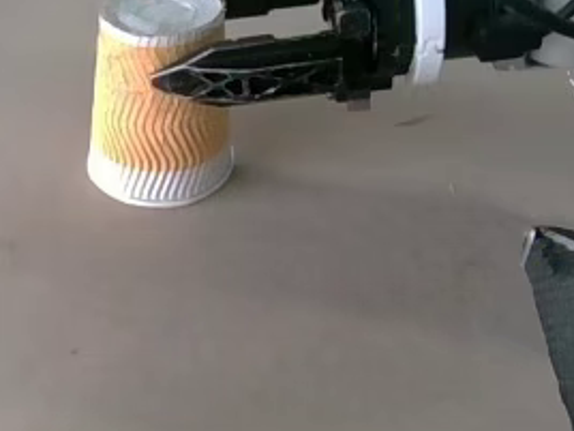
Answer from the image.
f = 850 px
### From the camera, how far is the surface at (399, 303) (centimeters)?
36.7

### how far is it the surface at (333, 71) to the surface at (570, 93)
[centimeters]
20.4

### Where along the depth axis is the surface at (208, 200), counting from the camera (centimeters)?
40.4

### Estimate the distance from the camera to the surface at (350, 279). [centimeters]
37.5

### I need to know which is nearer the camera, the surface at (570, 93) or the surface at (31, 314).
surface at (31, 314)

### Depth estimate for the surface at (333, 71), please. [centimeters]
33.8

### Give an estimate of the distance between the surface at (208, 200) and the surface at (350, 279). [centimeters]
7.9

